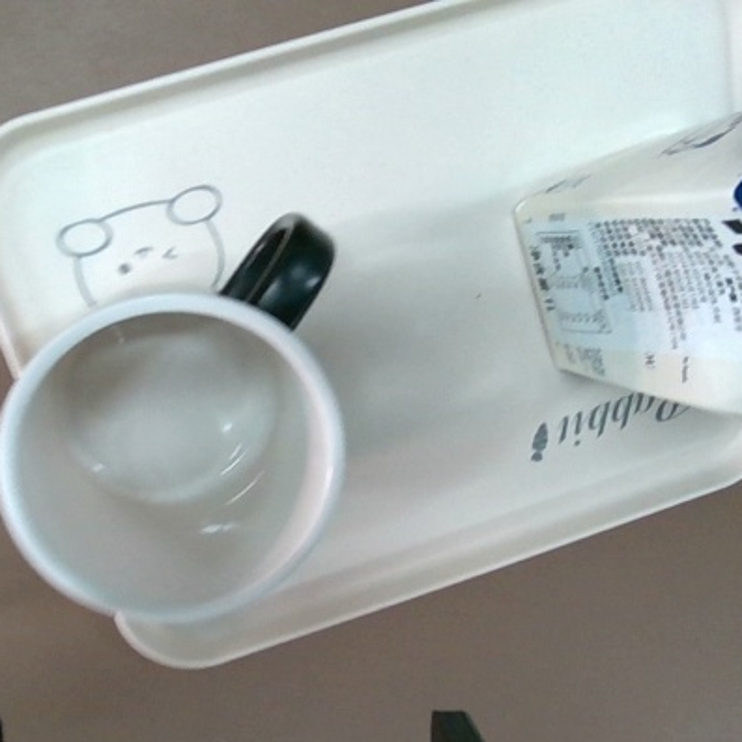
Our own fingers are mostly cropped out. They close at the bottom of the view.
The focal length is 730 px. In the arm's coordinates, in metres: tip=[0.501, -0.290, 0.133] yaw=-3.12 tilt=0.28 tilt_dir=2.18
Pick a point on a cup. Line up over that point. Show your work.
Cup: at (169, 458)
Spot straight below the gripper: (202, 607)
Offset right in the picture ~ -0.006 m
Offset up in the picture ~ 0.019 m
Picture right, in the arm's axes = (cos(yaw), sin(yaw)) = (cos(-3.12), sin(-3.12)) = (-1.000, -0.022)
Picture up, in the arm's axes = (-sin(yaw), cos(yaw)) = (0.022, -1.000)
Move = offset right * picture right + offset up * picture up = -0.006 * (-1.000, -0.022) + 0.019 * (0.022, -1.000) = (0.006, -0.019) m
Goal = tip + move = (0.501, -0.290) + (0.006, -0.019) = (0.507, -0.309) m
Distance to move = sqrt(0.006**2 + (-0.019)**2) = 0.01992 m
Lined up already (within 0.02 m)? 0.01992 < 0.02, so yes
